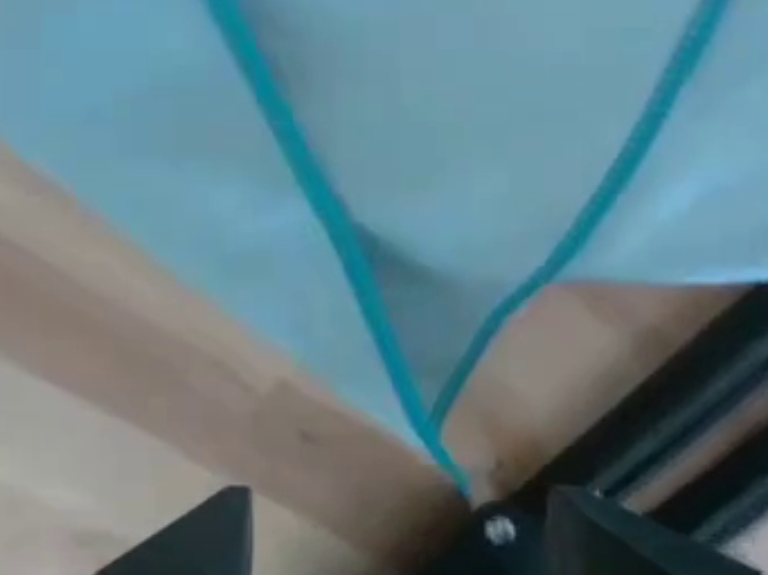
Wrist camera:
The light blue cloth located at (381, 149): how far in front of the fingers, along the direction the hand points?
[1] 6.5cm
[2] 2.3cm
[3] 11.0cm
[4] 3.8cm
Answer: 3
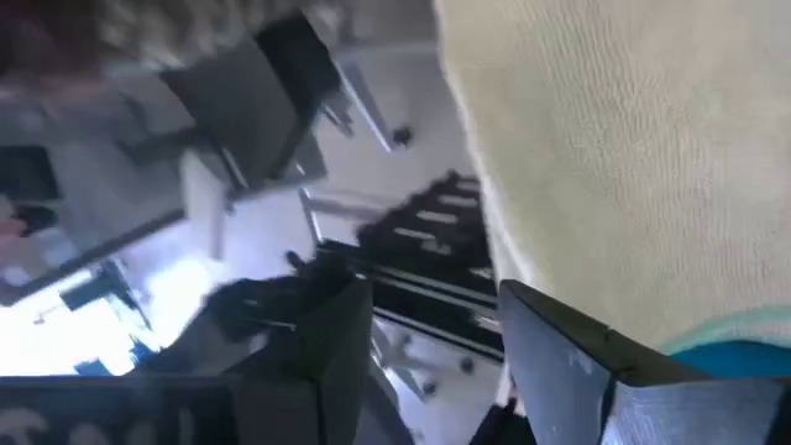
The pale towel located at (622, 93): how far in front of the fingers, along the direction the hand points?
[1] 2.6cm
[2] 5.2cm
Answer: 2
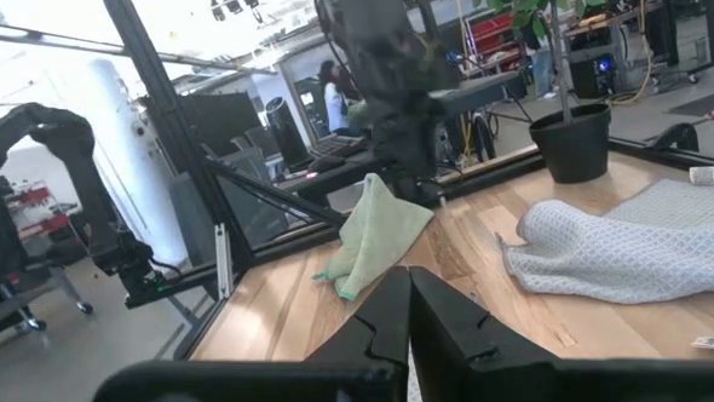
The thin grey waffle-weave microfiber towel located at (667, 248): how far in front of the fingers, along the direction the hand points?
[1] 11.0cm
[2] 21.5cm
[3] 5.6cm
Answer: 2
